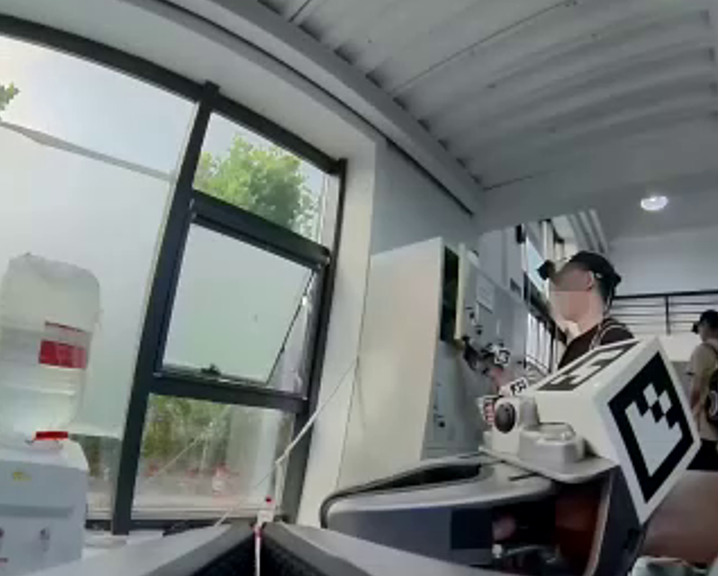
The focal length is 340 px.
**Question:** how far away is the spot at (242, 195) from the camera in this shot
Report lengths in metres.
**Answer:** 1.74 m

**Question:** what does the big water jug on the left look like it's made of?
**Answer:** it looks like it's made of clear plastic.

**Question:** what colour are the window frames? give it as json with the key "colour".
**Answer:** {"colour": "black"}

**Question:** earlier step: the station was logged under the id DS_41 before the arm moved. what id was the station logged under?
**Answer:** DS_41

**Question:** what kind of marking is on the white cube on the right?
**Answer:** a black and white square marker pattern

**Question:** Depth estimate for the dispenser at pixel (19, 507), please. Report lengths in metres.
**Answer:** 0.39 m

